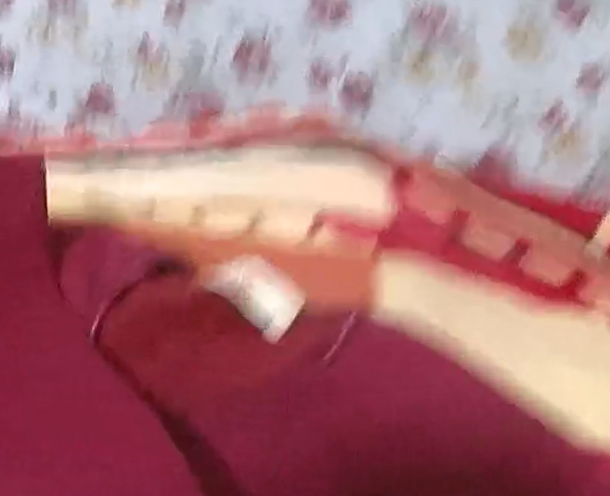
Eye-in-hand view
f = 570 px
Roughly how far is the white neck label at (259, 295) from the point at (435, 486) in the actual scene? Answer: Roughly 10.6 cm.
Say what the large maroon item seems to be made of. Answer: Soft fabric
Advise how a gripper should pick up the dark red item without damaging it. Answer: Pinch a fold gently and lift slowly so that it doesn't snag or stretch.
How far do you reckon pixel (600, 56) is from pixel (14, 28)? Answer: Roughly 40.0 cm.
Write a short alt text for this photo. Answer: A blurry close-up of a maroon item with cream and red patterned bands and a small white tag, against a pale floral background.
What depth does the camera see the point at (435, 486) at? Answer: Roughly 16.3 cm.
